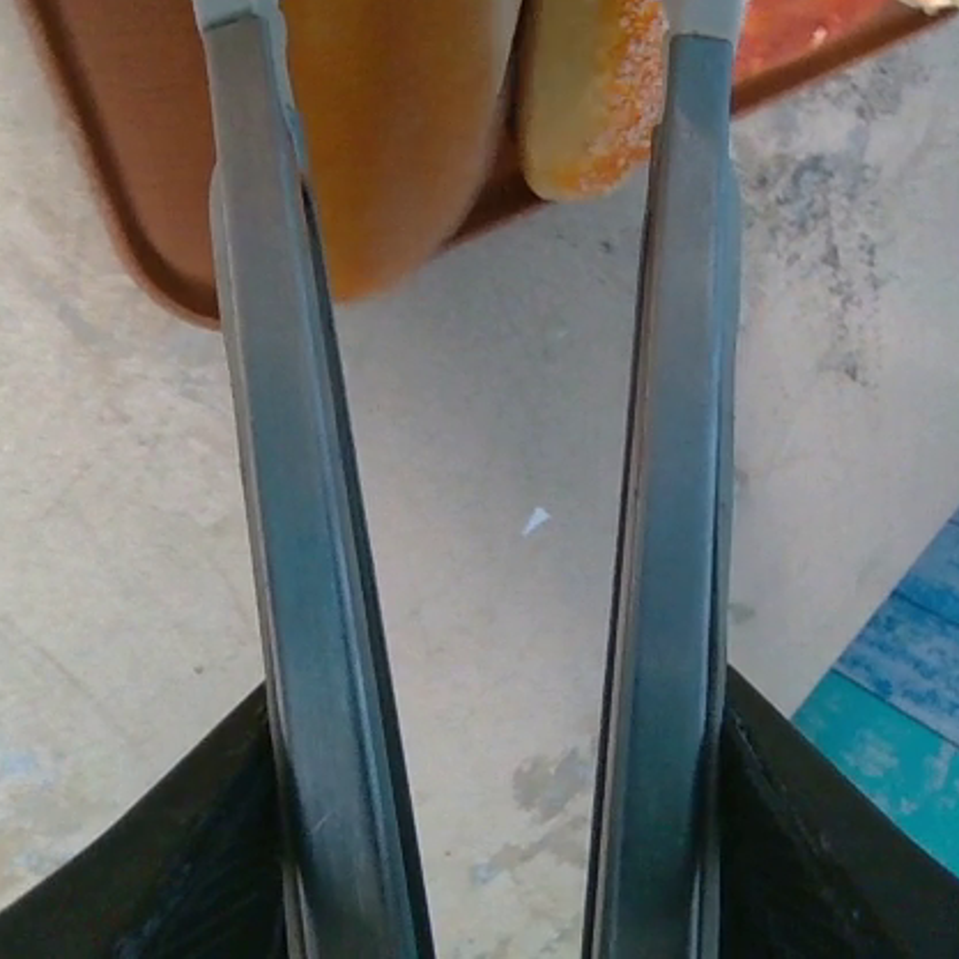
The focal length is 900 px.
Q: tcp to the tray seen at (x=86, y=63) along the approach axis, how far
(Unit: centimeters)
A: 12.9 centimeters
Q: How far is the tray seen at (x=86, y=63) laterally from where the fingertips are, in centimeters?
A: 8.8 centimeters to the left
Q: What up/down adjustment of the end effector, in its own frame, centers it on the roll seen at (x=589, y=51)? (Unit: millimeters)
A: 47 millimeters up
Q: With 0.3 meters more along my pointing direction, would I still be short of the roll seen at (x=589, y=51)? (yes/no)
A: No
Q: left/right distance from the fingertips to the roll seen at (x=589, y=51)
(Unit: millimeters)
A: 21 millimeters to the right
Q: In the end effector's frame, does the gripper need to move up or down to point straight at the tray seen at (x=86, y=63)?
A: Up
